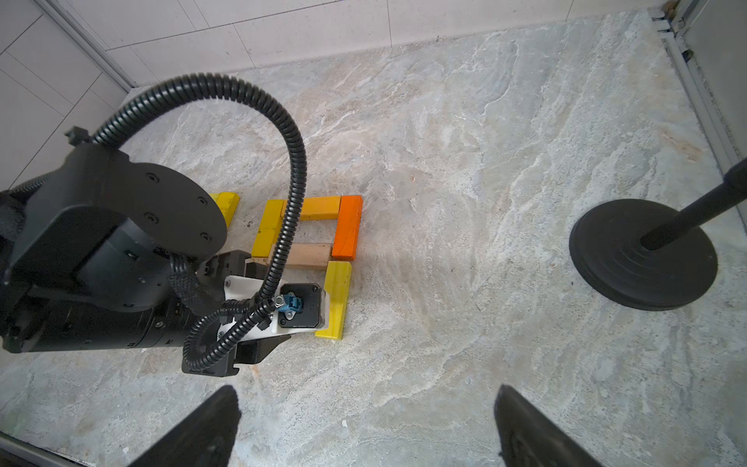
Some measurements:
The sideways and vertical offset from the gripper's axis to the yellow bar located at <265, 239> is 0.139 metres to the left and 0.068 metres down.
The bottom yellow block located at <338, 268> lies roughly 0.239 metres from the fingertips.
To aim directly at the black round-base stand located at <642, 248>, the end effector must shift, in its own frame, down.
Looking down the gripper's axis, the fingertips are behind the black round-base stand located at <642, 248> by 0.175 metres.
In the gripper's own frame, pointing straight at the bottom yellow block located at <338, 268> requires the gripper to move down.
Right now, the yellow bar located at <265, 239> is 0.314 metres from the gripper tips.
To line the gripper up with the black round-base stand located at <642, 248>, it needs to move 0.280 metres to the right.
